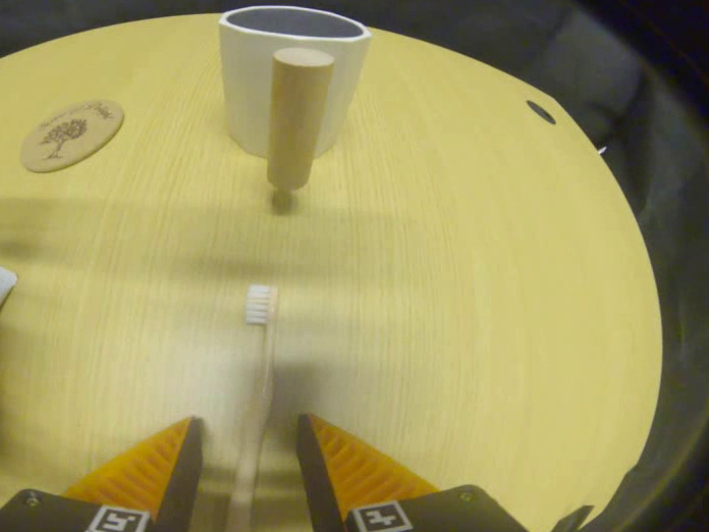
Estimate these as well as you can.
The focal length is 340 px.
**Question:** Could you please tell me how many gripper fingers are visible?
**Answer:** There are two gripper fingers visible.

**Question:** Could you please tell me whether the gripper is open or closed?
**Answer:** The gripper is open.

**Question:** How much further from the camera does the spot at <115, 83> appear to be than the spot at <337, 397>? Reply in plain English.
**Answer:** by 4.9 centimetres

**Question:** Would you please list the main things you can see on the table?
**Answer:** Toothbrush, white cup with wooden handle, round coaster.

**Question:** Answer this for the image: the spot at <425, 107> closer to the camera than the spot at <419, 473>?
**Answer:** no

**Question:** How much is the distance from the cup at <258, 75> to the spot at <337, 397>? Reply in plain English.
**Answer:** Straight line: 18.5 centimetres.

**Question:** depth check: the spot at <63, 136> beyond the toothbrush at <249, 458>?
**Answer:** yes

